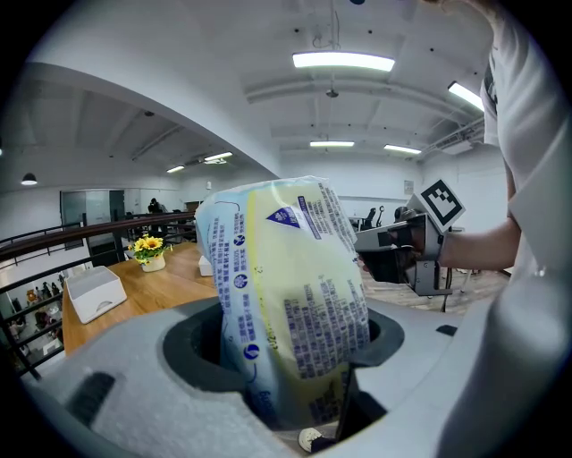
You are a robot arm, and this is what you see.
Okay, the spot at pixel 194,283 versus the spot at pixel 389,285: which one's closer to the camera? Answer in a sentence.
From the camera's viewpoint, the closer of the spot at pixel 194,283 and the spot at pixel 389,285 is the spot at pixel 194,283.
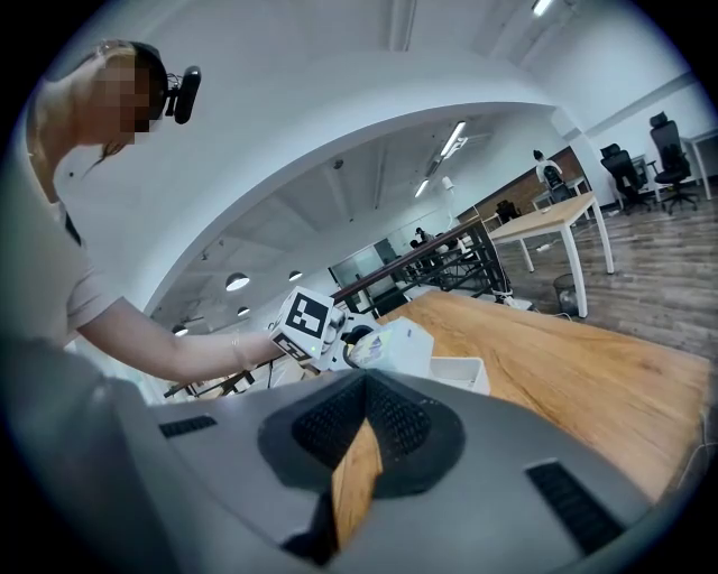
Okay, the packet at 388,343 versus the container at 462,373: which one's closer to the camera? Answer in a sentence.
From the camera's viewpoint, the closer of the packet at 388,343 and the container at 462,373 is the packet.
